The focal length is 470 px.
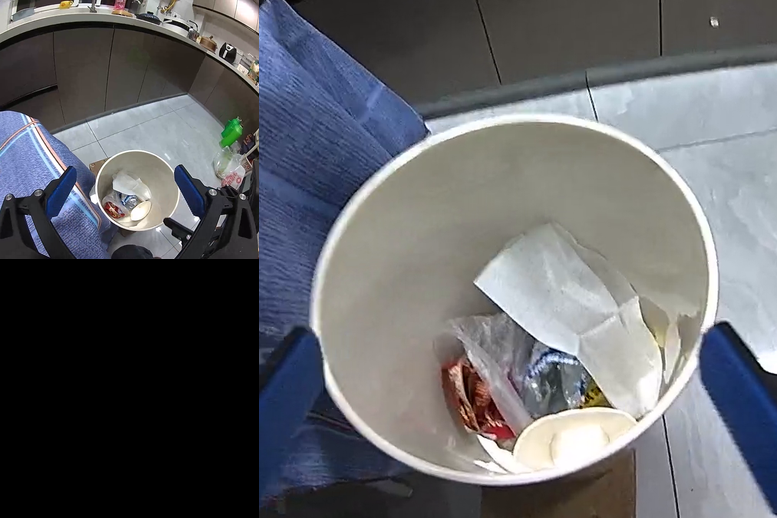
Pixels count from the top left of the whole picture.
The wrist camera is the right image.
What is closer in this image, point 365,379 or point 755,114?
point 365,379

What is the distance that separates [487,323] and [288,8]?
0.281m

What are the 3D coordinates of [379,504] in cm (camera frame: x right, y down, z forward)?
(-19.9, 36.7, 60.6)

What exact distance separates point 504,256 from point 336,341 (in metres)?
0.140

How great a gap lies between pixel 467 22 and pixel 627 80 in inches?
14.20

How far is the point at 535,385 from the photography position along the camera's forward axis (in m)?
0.335

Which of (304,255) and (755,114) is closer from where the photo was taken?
(304,255)

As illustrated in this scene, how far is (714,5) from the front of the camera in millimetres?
755

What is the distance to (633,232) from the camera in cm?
28.8

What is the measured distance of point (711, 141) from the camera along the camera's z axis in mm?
807

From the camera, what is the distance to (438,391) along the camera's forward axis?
339 mm

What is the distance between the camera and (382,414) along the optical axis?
0.225 metres

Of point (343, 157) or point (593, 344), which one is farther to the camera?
point (593, 344)

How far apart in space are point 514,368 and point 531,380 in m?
0.021

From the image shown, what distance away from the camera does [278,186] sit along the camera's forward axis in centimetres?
21.2

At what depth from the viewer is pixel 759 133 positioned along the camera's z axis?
0.789 m

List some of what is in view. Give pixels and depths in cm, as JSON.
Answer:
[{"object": "red wrapper", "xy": [470, 395], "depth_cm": 34.1}]

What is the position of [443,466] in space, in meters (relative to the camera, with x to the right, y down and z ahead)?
(-0.029, 0.082, 0.170)
